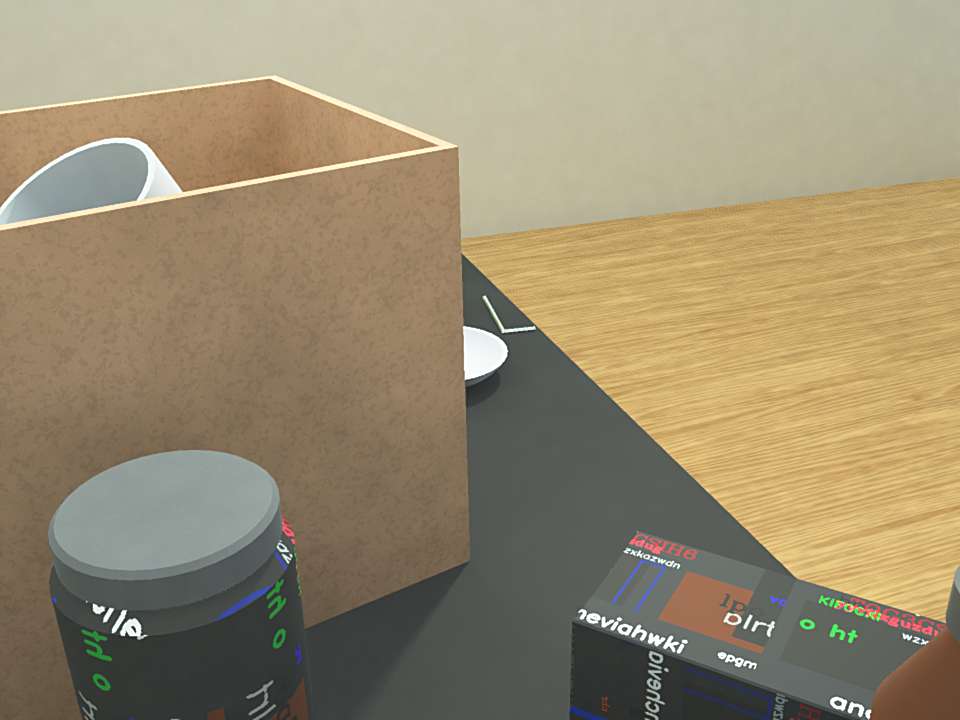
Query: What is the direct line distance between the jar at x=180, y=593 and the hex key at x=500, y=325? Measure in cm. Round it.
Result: about 52cm
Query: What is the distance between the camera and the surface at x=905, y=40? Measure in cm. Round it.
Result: about 335cm
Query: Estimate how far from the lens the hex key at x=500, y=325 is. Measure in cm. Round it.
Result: about 81cm
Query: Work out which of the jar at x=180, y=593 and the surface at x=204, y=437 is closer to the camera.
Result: the jar at x=180, y=593
